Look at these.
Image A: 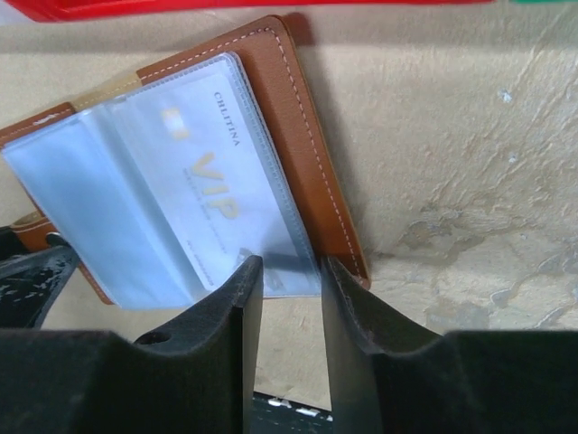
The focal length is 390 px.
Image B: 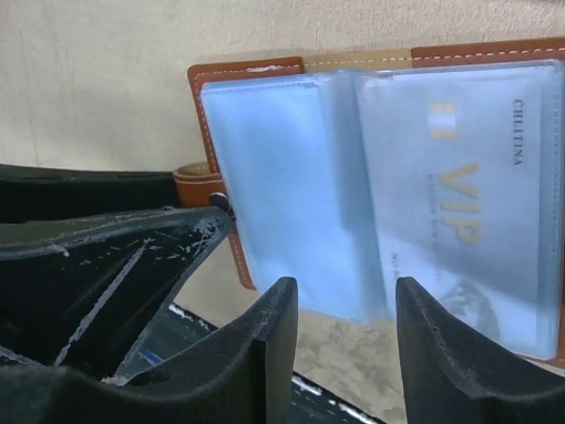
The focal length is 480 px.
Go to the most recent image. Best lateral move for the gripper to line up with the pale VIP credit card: right.
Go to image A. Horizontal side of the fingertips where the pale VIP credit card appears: left
